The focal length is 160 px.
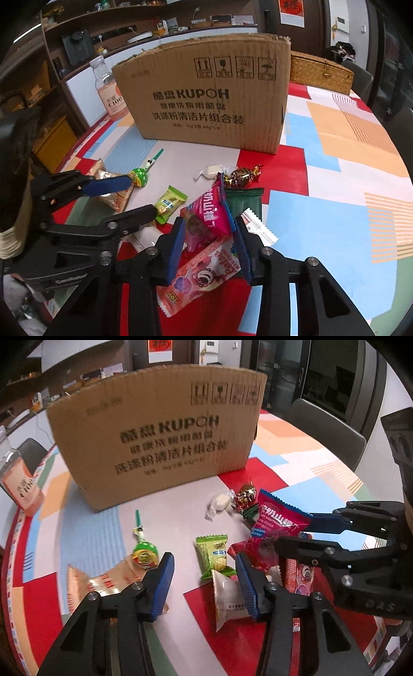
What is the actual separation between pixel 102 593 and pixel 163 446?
0.147 meters

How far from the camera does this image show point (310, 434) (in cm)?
46.2

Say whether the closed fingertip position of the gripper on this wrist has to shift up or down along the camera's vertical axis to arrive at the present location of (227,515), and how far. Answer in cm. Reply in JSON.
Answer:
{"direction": "up", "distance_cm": 3.5}

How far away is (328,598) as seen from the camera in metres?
0.118

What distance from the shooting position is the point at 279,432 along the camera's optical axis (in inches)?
14.38

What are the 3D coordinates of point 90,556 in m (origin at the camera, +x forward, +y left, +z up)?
(0.142, 0.128, -0.046)

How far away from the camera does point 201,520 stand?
17.7cm

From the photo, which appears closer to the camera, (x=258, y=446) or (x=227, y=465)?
(x=227, y=465)

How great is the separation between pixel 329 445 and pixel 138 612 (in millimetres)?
680

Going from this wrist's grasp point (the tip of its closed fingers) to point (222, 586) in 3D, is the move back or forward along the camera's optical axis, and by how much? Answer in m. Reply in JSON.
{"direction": "back", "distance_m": 0.021}

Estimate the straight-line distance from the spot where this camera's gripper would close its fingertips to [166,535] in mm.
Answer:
54

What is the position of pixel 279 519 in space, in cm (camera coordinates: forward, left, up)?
(12.8, -6.5, -0.3)

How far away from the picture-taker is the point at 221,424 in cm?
15.5

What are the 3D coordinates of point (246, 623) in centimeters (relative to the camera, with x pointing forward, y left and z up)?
(11.2, -3.6, -9.4)

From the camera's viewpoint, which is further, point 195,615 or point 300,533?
point 300,533

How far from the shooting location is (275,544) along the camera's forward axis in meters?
0.116

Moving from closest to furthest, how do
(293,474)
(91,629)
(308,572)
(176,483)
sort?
(91,629), (308,572), (176,483), (293,474)

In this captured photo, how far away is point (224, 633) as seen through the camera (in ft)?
0.353

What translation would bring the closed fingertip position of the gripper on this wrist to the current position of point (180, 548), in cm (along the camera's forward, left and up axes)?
(2.5, 2.4, 0.2)

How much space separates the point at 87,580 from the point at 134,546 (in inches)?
2.68

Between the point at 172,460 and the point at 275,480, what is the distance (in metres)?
0.156

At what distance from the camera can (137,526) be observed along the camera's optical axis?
6.57 inches

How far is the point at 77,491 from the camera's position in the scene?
0.669 ft

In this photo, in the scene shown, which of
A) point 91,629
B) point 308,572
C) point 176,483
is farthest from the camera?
point 176,483

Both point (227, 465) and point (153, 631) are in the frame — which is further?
point (227, 465)

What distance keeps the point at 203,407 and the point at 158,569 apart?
0.490 ft

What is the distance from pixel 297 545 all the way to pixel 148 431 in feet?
0.529
